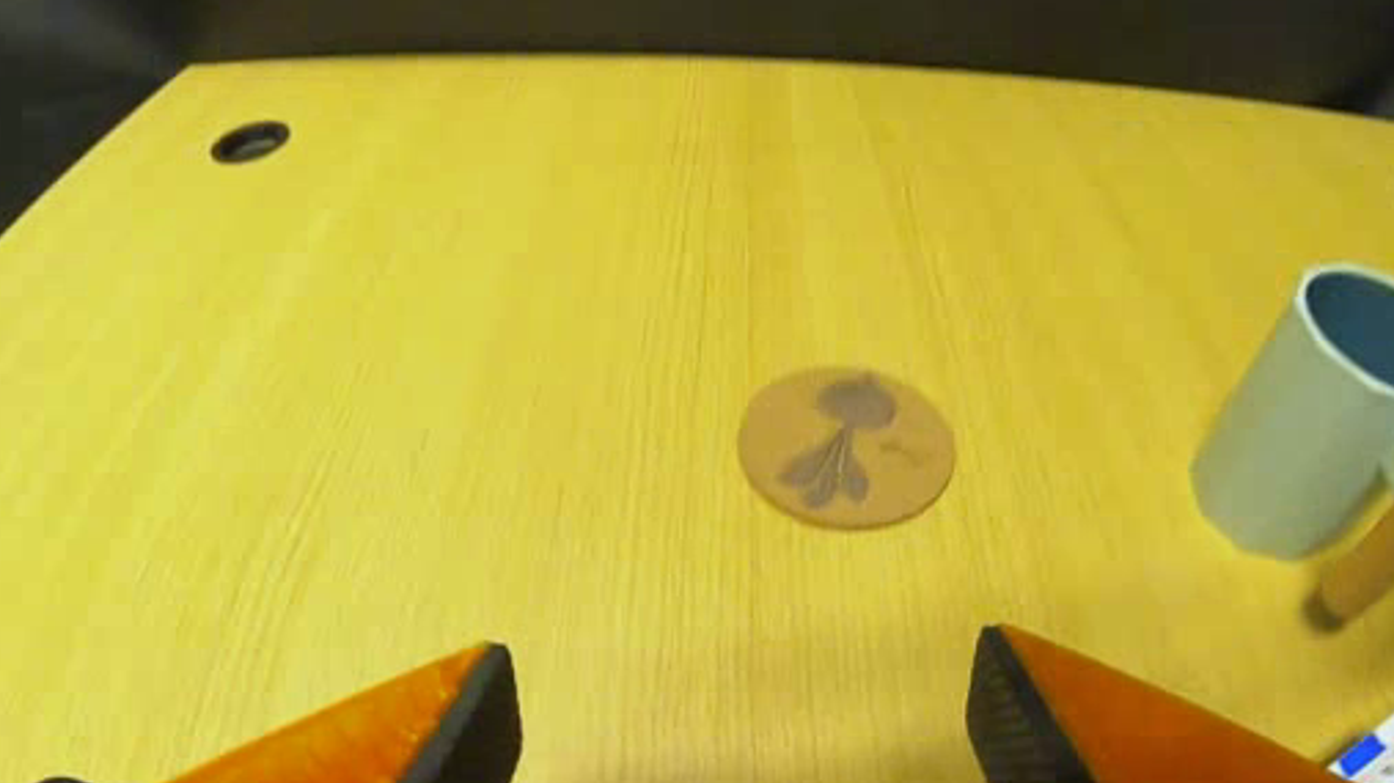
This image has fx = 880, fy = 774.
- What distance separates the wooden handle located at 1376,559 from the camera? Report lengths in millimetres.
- 210 millimetres.
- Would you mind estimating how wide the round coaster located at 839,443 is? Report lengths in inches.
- 2.9 inches.
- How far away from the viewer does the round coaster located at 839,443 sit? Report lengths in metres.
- 0.300 metres.
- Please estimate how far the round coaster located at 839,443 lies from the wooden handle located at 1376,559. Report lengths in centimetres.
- 18.9 centimetres.
